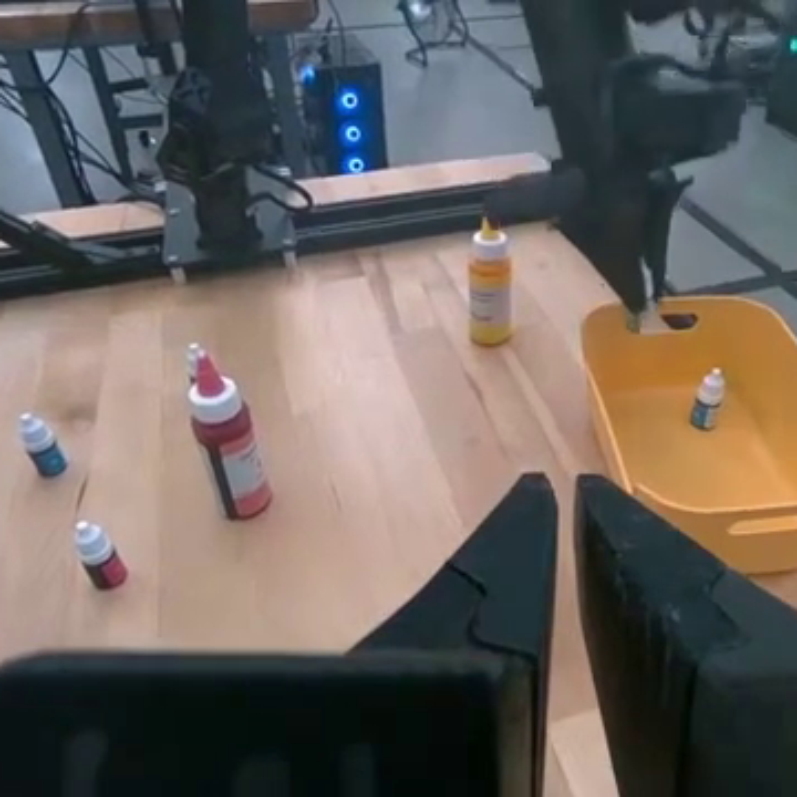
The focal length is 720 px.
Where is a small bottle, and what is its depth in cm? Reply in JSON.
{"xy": [224, 435], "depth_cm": 42.7}
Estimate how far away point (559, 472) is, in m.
0.508
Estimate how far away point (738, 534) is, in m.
0.417
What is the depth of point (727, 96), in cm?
39.1
